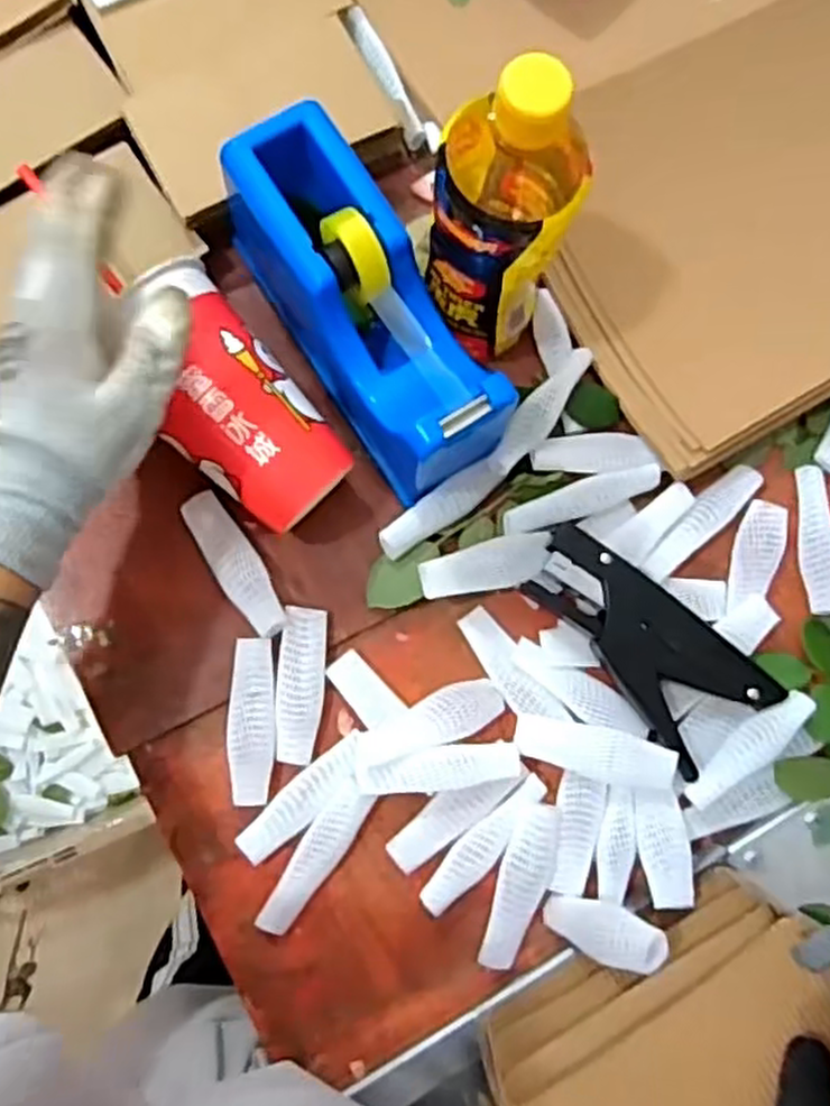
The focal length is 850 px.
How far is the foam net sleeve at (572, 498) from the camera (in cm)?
49.3
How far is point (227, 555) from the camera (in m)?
0.469
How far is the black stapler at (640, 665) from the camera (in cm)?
48.0
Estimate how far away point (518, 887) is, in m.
0.460
